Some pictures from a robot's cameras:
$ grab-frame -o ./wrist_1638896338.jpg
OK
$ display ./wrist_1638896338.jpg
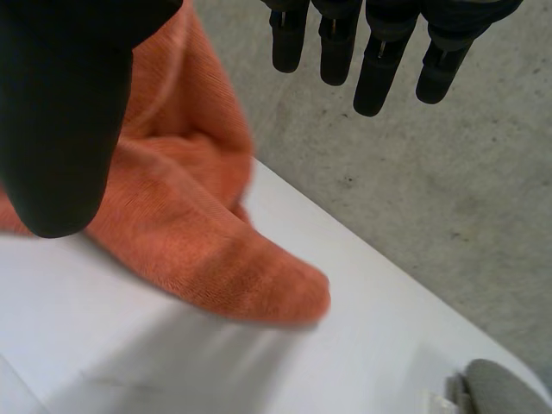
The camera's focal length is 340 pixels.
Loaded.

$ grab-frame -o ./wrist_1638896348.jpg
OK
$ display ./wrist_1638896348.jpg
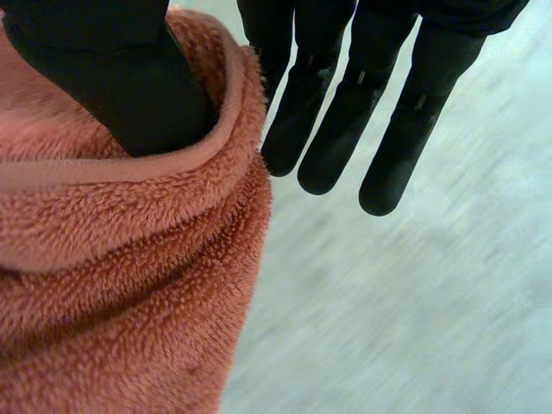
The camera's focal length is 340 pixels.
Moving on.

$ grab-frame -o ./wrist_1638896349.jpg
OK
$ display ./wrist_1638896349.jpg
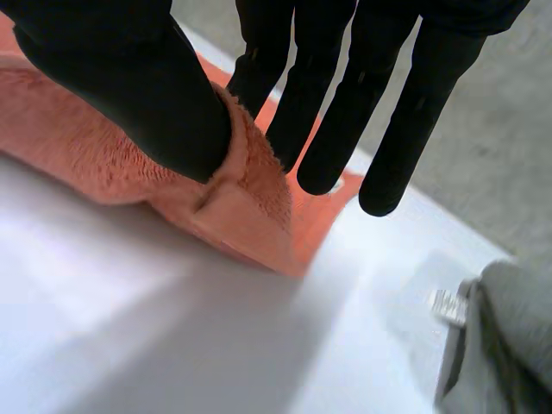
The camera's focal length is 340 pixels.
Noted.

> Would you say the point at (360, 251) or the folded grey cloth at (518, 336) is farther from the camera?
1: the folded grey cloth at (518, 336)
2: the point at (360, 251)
2
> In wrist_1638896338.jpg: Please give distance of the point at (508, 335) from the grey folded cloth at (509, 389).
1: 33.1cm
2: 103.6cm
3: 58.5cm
1
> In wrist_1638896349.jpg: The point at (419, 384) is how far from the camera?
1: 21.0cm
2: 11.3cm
1
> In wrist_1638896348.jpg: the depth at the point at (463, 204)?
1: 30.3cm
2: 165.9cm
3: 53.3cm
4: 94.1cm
3
